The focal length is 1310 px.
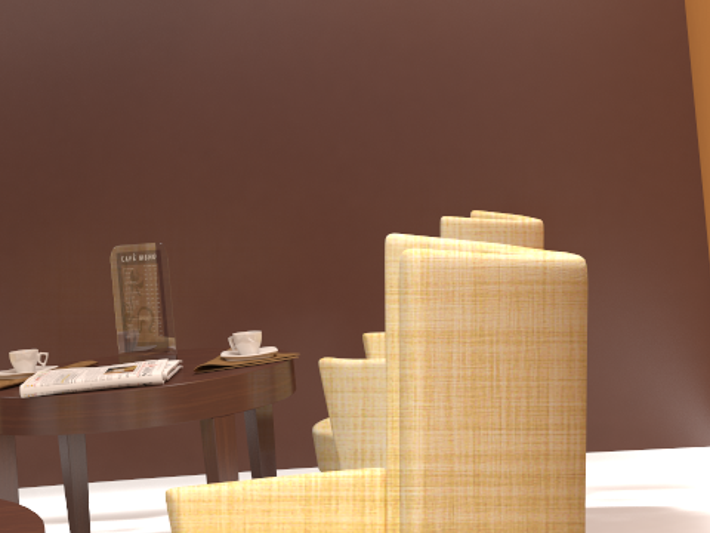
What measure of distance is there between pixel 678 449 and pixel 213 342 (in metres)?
1.75

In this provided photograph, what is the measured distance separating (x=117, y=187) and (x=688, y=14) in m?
2.18

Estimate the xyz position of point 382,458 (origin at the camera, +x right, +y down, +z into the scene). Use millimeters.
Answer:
(68, 483, 3358)

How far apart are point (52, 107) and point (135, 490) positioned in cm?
152

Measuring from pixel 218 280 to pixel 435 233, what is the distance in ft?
2.76

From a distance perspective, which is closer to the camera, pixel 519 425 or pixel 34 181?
pixel 519 425

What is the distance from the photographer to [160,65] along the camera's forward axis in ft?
16.2

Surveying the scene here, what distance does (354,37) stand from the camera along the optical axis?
16.0 ft

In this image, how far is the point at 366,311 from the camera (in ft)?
16.1

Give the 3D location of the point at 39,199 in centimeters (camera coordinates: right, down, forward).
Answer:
(-122, -26, 499)

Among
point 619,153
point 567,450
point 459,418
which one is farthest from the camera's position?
point 619,153

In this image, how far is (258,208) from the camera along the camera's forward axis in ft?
16.2

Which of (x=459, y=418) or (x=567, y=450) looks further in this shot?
(x=567, y=450)

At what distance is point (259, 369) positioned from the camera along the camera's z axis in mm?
3295

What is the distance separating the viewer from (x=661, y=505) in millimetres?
4380

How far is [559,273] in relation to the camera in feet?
4.58

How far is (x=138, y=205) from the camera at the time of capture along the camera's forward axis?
498 cm

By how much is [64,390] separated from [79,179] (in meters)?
2.00

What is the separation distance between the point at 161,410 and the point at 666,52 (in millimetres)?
2479

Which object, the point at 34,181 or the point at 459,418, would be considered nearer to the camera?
the point at 459,418

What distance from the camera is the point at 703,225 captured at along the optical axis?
4.71m

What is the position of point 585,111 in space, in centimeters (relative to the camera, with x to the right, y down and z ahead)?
(83, -56, 476)

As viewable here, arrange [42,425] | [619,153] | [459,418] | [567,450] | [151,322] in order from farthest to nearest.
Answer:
[619,153]
[151,322]
[42,425]
[567,450]
[459,418]
